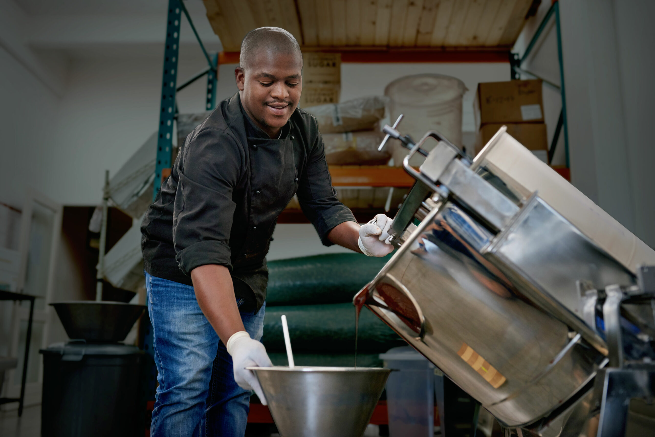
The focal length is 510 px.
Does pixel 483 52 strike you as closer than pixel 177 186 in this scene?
No

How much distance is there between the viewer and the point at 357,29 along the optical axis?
2.47 meters

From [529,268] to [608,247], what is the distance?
0.34 ft

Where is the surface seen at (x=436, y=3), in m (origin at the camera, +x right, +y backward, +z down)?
(0.48, -2.24, -0.95)

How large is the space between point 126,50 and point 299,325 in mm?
2981

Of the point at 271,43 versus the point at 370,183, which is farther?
the point at 370,183

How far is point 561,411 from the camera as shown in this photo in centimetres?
60

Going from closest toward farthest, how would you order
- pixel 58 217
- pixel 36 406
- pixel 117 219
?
pixel 36 406 → pixel 58 217 → pixel 117 219

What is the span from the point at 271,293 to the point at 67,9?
9.80 ft

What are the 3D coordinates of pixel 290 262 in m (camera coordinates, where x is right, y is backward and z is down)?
(-0.17, -2.26, 0.20)

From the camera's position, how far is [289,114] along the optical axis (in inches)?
40.2

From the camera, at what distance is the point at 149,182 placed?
3.49 metres

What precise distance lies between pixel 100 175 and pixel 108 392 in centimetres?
252

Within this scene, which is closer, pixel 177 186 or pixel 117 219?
pixel 177 186

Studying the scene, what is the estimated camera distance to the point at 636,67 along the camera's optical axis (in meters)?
1.84

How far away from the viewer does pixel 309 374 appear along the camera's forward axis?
2.14 ft

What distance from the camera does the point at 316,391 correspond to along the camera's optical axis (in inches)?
25.9

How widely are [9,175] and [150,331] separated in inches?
90.6

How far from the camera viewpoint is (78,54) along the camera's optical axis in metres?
4.16

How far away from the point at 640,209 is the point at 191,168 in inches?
62.5

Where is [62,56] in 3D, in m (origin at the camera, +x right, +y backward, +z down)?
(-2.16, -4.13, -1.32)

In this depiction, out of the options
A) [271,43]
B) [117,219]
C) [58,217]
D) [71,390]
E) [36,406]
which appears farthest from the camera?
[117,219]

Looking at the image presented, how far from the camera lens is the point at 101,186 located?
3.98 meters
